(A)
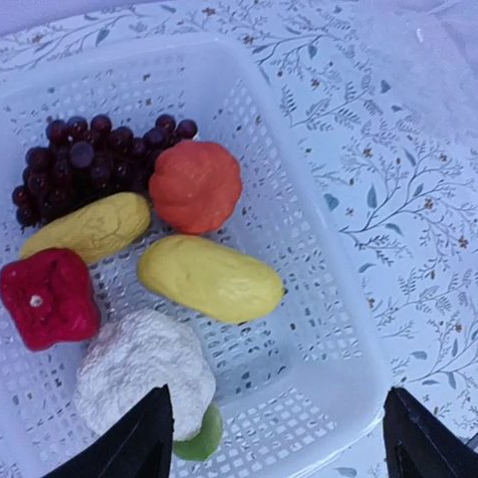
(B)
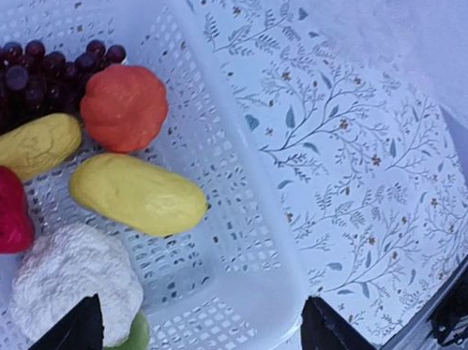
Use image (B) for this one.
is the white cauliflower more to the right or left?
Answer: Left
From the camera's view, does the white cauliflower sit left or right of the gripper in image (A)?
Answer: Left
